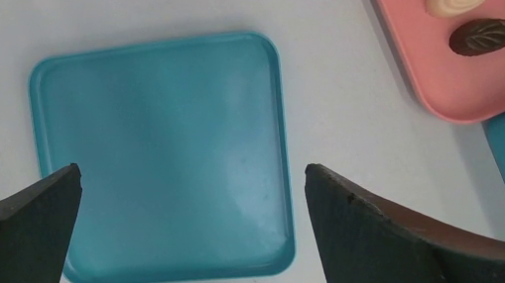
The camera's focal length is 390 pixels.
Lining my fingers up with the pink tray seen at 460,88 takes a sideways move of 19 cm to the right.
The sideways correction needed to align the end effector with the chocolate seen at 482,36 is 19 cm to the right.
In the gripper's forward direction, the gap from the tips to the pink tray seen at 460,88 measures 11 cm.
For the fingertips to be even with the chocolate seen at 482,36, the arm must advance 12 cm.
